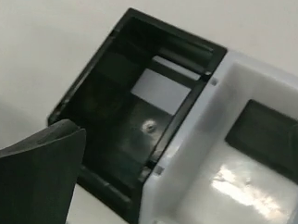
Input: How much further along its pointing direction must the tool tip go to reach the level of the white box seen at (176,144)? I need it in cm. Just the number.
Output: 7.6
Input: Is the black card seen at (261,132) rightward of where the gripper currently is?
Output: yes
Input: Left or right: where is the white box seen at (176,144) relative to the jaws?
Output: left
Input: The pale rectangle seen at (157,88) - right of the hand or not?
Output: no
